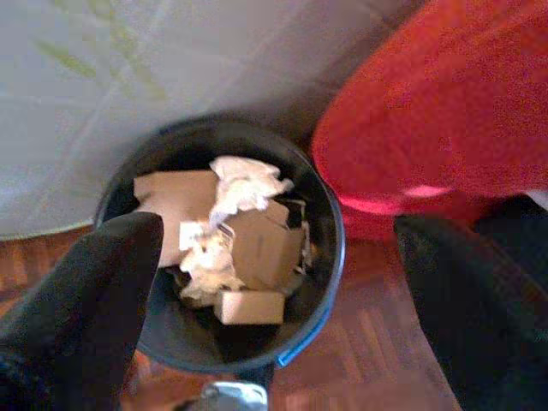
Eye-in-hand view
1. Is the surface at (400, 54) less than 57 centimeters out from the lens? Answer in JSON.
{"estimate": true}
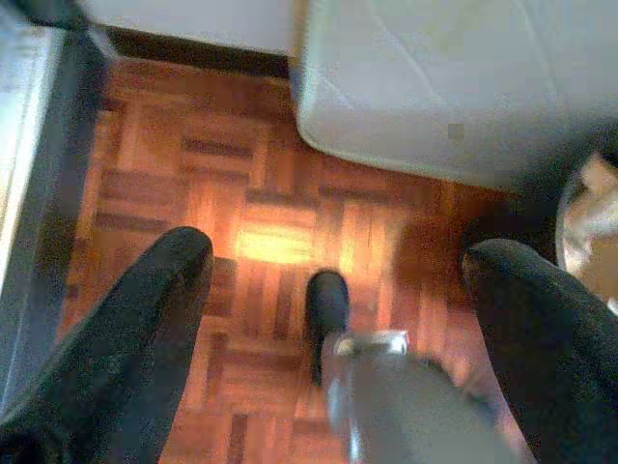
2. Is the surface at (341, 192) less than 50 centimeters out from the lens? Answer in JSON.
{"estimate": false}
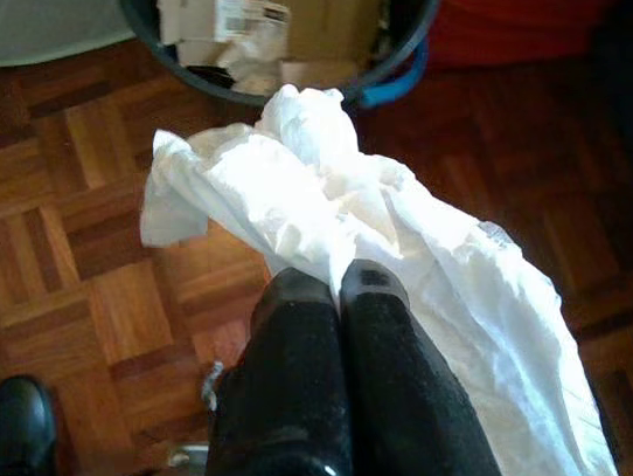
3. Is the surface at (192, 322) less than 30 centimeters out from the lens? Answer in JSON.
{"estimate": false}
